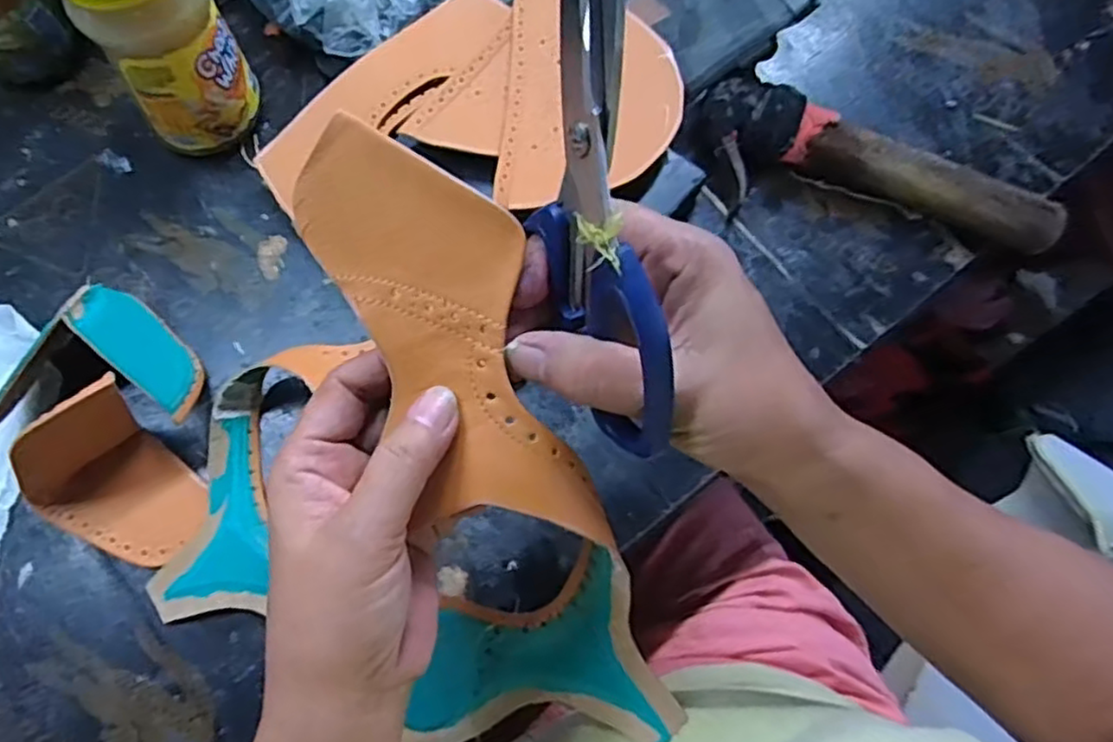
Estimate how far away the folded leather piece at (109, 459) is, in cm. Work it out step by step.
Edge pixels: (47, 413), (171, 559)
True size: about 10.4 cm
Size in pixels = sqrt((171 - 47)^2 + (559 - 413)^2) = 192 px
Focal length: about 690 px
Distance = focal length * true size / size in pixels = 690 * 10.4 / 192 = 37.4 cm
